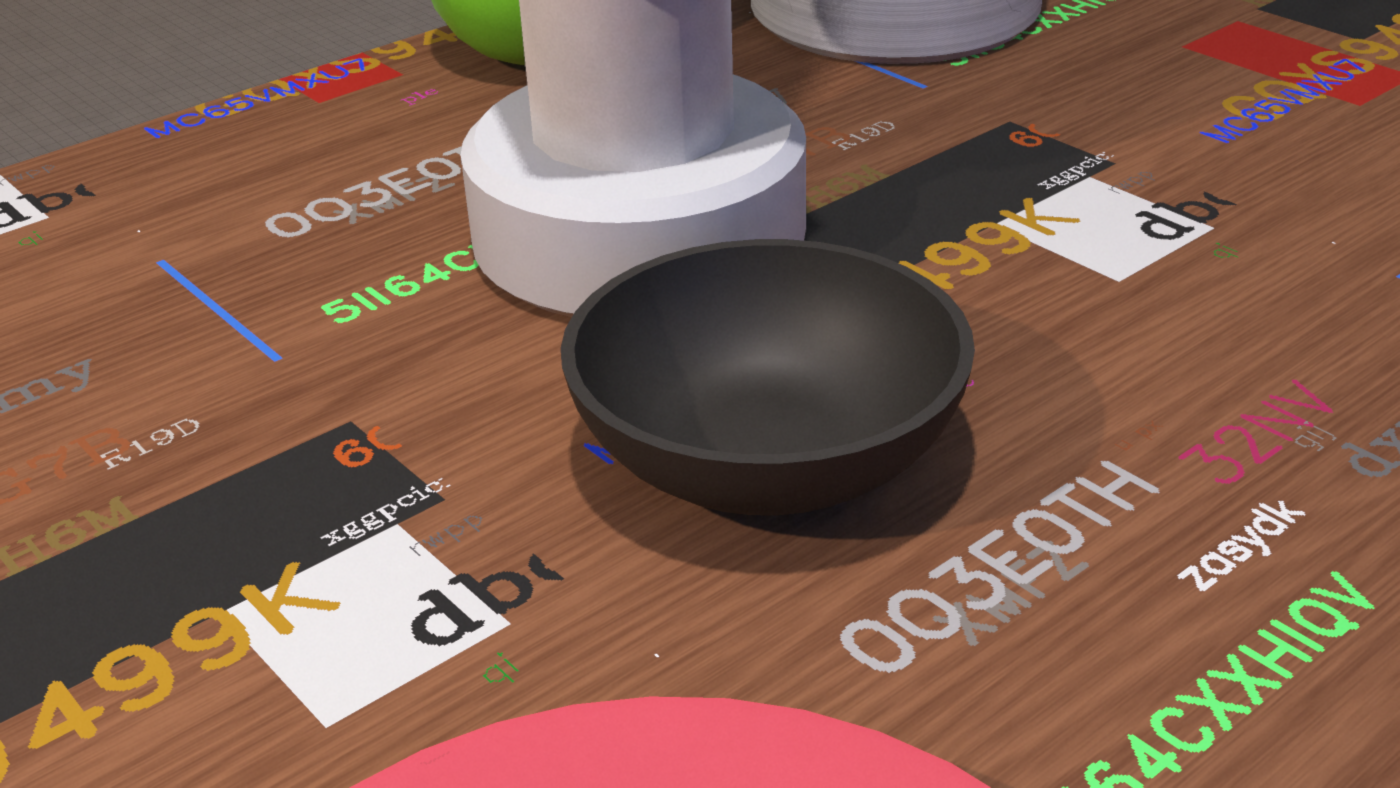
Find the real distance, not the image one, between pixel (x=688, y=382) and the bowl at (x=767, y=372). (in cm) Answer in a sentence.
I'd say 2 cm.
Report the depth value at pixel (x=1391, y=617). (in cm) Tell me briefly.
Around 32 cm.
Checking: how far is the bowl at (x=767, y=372) from my camera right now (cm)? Answer in a sentence.
The depth is 38 cm.
How far is pixel (x=735, y=67) from where the picture was taken (cm)? Tell me briefly.
Depth: 55 cm.
I want to know how far pixel (x=973, y=785) is from pixel (x=955, y=146). (in cm) Answer in a sentence.
That's roughly 27 cm.
Work out which of pixel (x=808, y=224) and pixel (x=938, y=682) is closer to the camera. Answer in a sentence.
That would be pixel (x=938, y=682).
